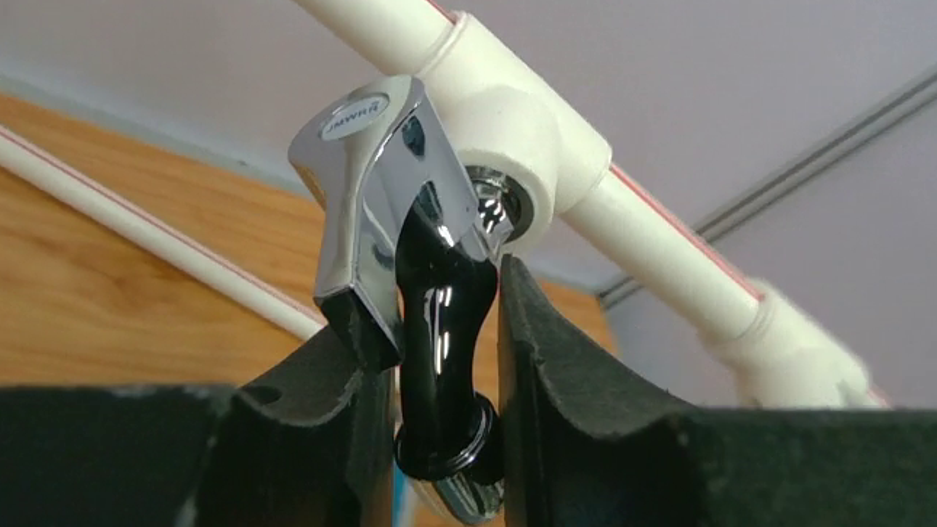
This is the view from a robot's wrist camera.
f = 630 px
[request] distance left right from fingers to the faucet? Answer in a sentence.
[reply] My estimate is 5 mm left.
